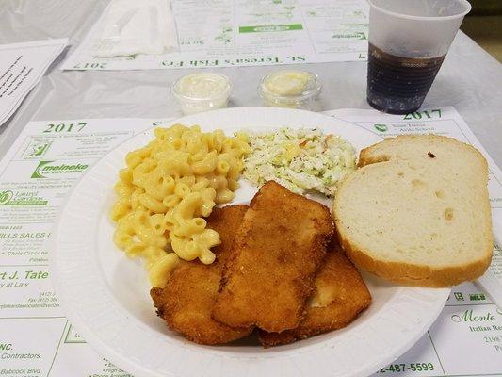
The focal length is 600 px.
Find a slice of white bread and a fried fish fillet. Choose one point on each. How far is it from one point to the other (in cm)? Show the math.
Slice of white bread: pixel (416, 212), depth: about 39.6 cm
Fried fish fillet: pixel (273, 260), depth: about 36.5 cm
Difference in the image plane: about 9.9 cm
Depth difference = 39.6 - 36.5 = 3.1 cm
Total distance = sqrt(difference in the image plane^2 + depth difference^2) = sqrt(9.9^2 + 3.1^2) = 10.4 cm
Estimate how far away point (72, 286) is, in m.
0.36
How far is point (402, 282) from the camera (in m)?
0.37
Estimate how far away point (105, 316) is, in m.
0.35
